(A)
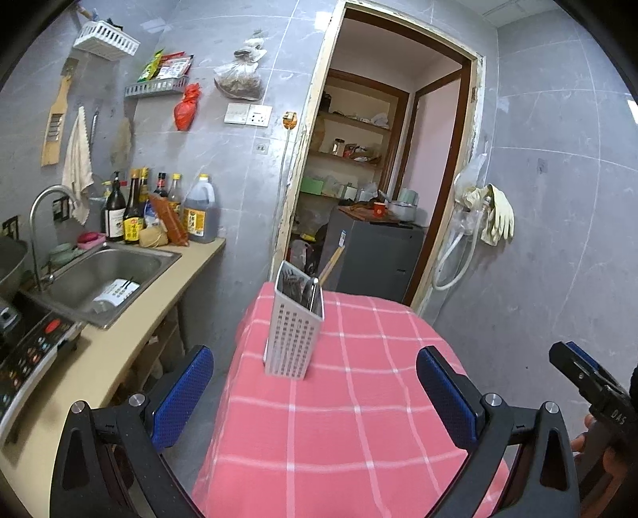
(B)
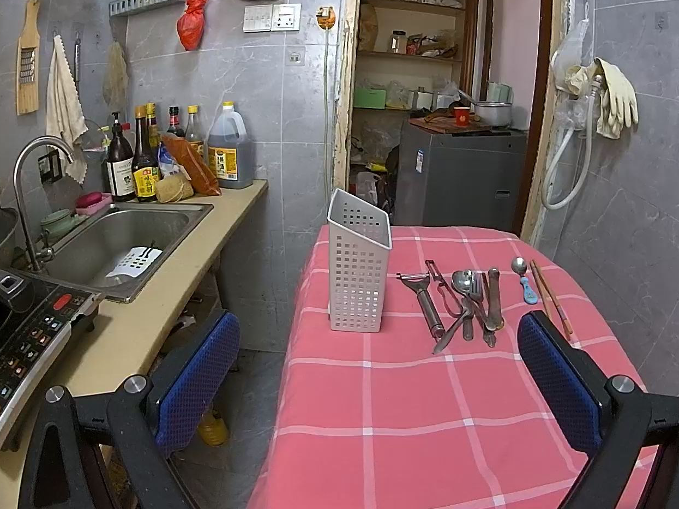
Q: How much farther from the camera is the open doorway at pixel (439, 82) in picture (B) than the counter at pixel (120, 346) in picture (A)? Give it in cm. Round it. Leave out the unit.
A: 179
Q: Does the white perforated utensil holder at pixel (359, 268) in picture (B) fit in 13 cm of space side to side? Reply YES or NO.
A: YES
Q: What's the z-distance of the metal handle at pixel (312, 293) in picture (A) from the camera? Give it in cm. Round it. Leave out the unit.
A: 42
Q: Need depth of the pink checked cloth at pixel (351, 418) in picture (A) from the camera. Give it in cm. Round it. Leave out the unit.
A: 33
